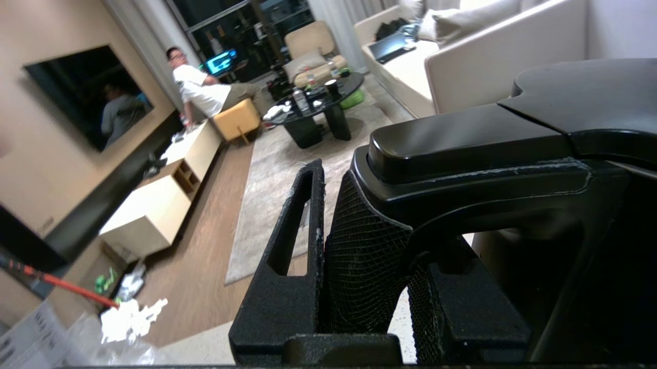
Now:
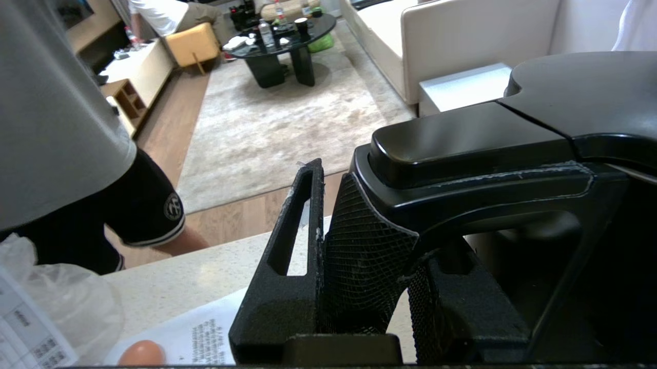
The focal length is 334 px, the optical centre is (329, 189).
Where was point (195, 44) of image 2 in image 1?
[239, 118]
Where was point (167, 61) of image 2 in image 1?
[215, 137]
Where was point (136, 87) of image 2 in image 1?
[190, 165]
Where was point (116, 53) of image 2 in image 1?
[173, 137]
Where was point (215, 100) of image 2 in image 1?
[260, 166]
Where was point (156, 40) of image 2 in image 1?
[205, 121]
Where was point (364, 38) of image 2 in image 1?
[393, 88]
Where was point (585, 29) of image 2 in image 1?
[623, 40]
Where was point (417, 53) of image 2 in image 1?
[446, 93]
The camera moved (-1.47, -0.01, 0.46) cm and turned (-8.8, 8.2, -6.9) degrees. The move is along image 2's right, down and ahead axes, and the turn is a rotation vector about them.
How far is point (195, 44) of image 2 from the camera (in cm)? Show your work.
In image 1: (239, 118)
Lens distortion: small
Corrected for the turn = (239, 118) rotated by (8.8, -8.2, 6.9) degrees = (193, 42)
Parallax in x = 193 − 195 = -2 px, too small to triangulate
Estimated depth ≈ 314.2 cm
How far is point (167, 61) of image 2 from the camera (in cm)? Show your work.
In image 1: (215, 137)
Lens distortion: small
Corrected for the turn = (215, 137) rotated by (8.8, -8.2, 6.9) degrees = (164, 60)
Parallax in x = 164 − 167 = -3 px, too small to triangulate
Estimated depth ≈ 330.3 cm
